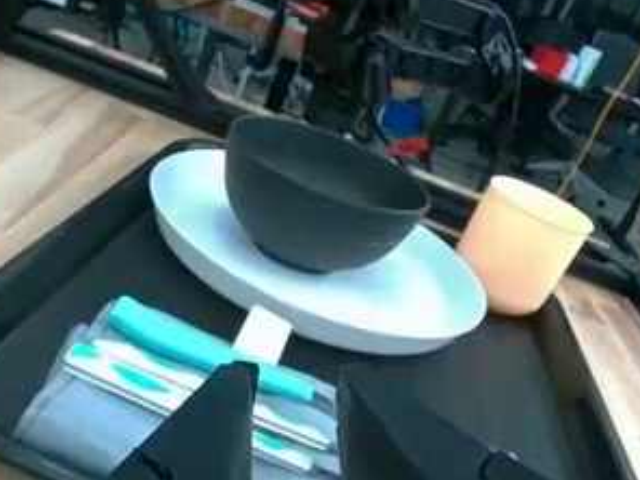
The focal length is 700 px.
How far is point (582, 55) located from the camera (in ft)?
13.609

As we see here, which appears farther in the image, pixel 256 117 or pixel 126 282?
pixel 256 117

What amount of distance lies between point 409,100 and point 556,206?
0.226m

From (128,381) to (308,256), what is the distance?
0.185m

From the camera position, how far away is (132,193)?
488mm

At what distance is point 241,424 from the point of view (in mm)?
82

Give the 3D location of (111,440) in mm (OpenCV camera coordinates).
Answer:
(-84, 81, 273)

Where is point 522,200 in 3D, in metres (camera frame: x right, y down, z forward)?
(0.158, -0.031, 0.579)

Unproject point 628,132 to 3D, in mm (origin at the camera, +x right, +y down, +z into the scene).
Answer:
(1739, -602, 4242)

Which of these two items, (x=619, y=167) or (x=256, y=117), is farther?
(x=619, y=167)

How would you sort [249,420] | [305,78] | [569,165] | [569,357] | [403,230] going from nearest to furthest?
[249,420] → [403,230] → [569,357] → [305,78] → [569,165]

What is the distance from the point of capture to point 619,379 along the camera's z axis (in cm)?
57.1

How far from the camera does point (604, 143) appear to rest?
14.054ft

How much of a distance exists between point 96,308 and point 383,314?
192mm

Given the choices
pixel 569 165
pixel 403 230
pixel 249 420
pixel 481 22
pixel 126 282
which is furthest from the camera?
pixel 569 165

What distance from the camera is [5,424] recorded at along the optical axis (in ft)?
0.897

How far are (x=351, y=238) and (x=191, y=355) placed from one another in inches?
5.95

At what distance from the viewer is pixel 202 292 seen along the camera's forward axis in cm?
43.0

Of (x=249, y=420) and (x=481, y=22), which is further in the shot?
(x=481, y=22)

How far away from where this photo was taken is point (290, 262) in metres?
0.477

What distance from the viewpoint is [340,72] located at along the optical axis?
0.705m

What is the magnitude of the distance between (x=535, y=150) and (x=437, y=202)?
3.682m

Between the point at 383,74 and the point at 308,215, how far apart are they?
0.296 meters
